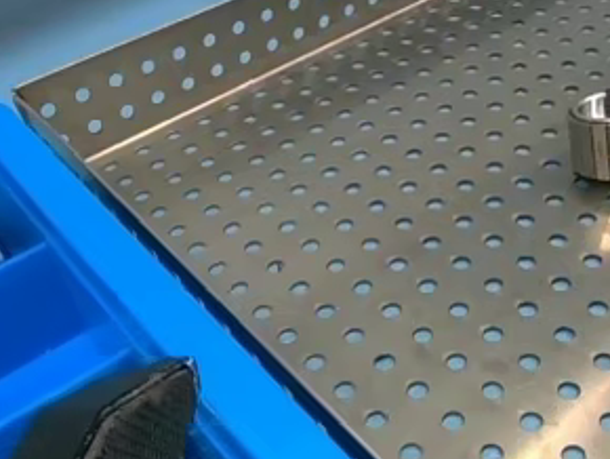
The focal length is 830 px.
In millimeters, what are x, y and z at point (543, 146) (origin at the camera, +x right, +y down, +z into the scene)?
(95, -33, 326)

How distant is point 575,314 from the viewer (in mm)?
256

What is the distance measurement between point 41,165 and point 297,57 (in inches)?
6.99

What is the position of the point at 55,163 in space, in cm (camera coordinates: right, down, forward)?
(-7.6, -2.0, 26.5)

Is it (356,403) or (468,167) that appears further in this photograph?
(468,167)

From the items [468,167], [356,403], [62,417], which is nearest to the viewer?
[62,417]

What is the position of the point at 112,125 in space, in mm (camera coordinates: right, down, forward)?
(-83, -45, 375)

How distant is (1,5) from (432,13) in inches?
10.01

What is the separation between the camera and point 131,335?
0.725ft

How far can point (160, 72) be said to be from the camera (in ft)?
1.242

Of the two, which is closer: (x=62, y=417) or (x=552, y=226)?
(x=62, y=417)

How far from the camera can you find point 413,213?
0.308 meters

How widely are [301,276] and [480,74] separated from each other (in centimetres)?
14.2

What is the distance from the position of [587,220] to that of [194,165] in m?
0.163

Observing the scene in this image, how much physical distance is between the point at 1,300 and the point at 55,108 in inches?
5.09

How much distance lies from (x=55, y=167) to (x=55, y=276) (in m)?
0.033

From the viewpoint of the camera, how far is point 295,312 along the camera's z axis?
0.281 meters

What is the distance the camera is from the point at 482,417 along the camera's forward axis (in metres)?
0.233

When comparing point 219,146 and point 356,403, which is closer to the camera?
point 356,403

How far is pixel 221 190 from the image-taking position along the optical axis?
33.9 cm

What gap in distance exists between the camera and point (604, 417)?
8.92 inches

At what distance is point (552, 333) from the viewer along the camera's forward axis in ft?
0.827

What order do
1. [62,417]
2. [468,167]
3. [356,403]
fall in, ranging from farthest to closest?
1. [468,167]
2. [356,403]
3. [62,417]
